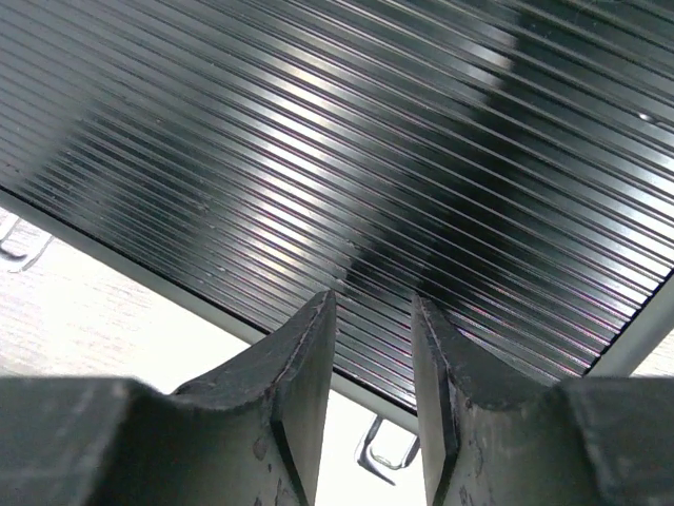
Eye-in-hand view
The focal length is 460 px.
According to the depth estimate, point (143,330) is 31cm from the camera.
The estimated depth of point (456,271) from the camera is 15cm.
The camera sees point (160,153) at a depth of 17cm.
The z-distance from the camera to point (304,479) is 9cm.
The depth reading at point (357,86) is 14cm.
